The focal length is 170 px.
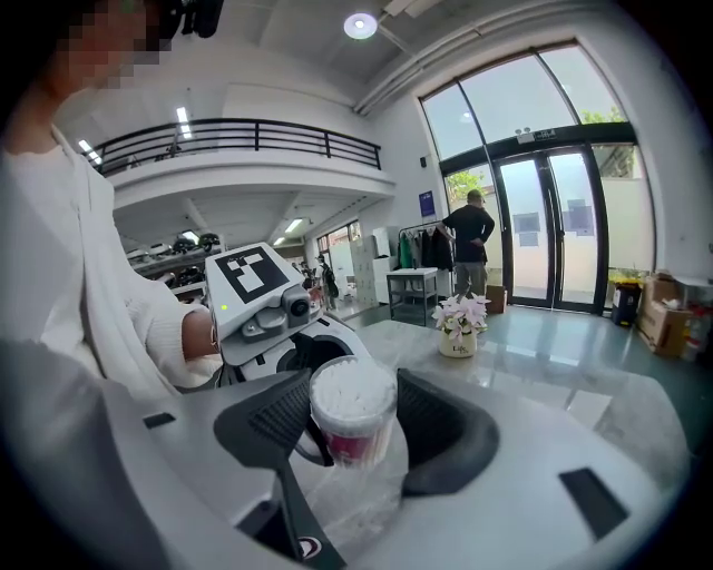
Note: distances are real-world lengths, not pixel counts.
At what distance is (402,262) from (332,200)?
233.5 centimetres

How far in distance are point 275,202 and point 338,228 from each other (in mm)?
2401

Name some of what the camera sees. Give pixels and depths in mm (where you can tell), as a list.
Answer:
- container [352, 418]
- flowers [459, 324]: 416 mm

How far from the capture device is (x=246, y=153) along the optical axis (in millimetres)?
1683

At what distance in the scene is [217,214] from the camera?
2.673m

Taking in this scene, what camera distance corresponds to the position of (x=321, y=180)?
2383 millimetres

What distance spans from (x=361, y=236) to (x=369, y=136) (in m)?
2.494

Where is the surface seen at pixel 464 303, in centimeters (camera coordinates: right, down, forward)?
(31.5, 4.0, 43.9)

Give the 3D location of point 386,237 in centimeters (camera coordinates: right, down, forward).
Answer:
(62.6, -107.0, 335.5)

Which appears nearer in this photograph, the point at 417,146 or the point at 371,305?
the point at 417,146

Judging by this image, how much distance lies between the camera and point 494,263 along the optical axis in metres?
2.335

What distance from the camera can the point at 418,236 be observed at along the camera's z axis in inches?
114.47

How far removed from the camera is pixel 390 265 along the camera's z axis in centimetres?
332.1

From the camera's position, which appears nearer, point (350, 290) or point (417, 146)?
point (417, 146)

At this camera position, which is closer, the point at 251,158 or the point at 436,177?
the point at 251,158

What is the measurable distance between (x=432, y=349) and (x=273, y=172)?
275.6 centimetres

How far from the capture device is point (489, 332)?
5.593 feet

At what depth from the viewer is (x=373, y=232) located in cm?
361.0
